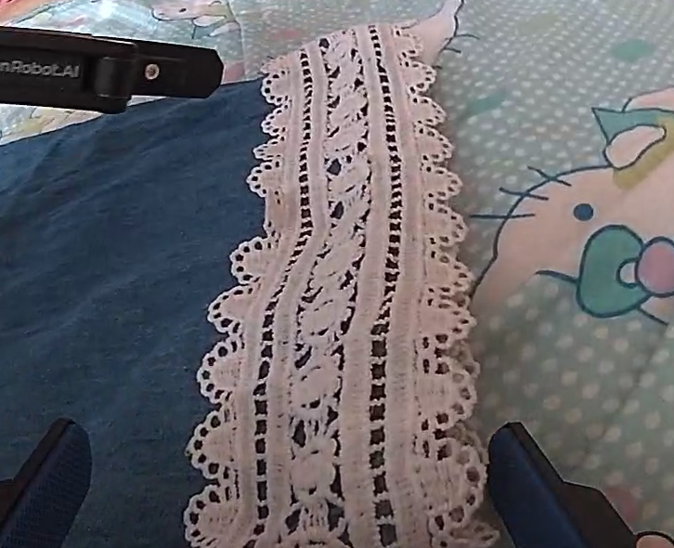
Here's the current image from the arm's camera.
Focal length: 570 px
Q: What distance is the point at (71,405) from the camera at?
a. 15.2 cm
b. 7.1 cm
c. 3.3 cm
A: a
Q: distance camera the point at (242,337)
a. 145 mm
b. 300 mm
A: a
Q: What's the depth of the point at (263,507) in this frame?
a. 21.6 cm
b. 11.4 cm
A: b
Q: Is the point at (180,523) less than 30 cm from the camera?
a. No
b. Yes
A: b
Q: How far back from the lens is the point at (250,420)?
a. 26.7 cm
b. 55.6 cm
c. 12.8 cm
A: c
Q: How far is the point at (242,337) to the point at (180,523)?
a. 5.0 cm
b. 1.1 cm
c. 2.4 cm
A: a
